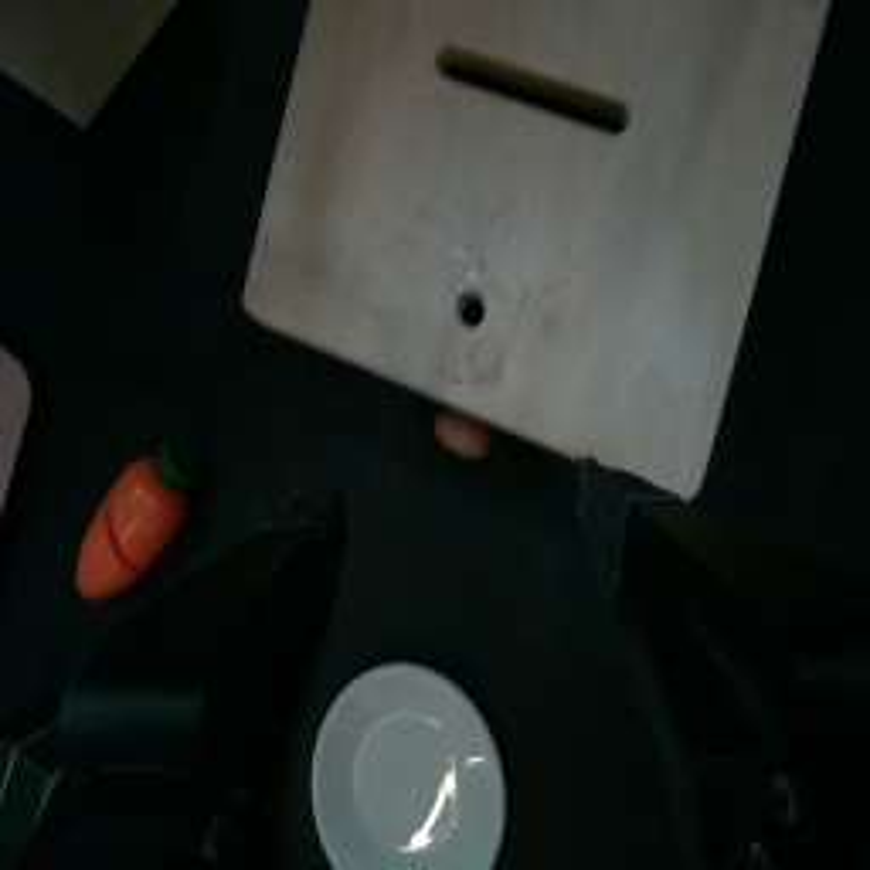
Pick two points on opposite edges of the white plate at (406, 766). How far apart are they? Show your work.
Physical size ≈ 9.4 cm
Edge pixels: (314, 766), (501, 766)
Size in pixels = 501 - 314 = 187 px
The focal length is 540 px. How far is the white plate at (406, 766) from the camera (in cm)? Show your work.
Distance from the camera = focal length · physical size / size in pixels = 540 · 9.4 / 187 = 27.1 cm
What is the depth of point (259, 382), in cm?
27.9
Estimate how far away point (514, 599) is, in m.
0.255
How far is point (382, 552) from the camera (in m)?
0.266
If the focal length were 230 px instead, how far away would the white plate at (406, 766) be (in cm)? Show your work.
Distance from the camera = focal length · physical size / size in pixels = 230 · 9.4 / 187 = 11.6 cm
